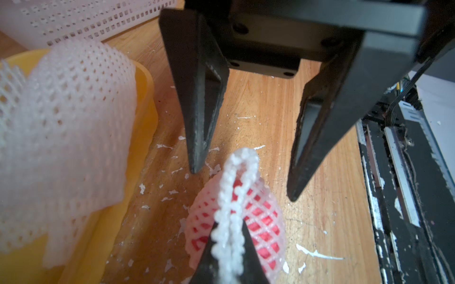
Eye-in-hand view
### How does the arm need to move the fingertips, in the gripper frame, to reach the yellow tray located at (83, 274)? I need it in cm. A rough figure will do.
11 cm to the left; 5 cm down; 0 cm forward

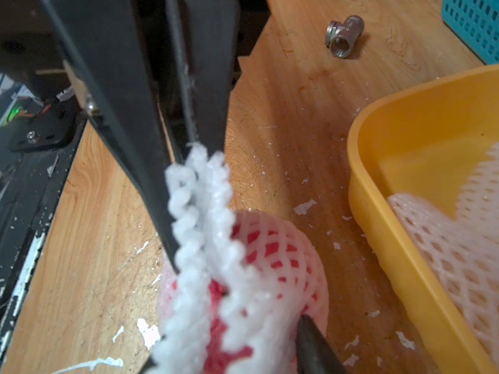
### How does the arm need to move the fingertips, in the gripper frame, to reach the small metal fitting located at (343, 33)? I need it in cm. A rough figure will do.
11 cm to the right; 9 cm up; 28 cm forward

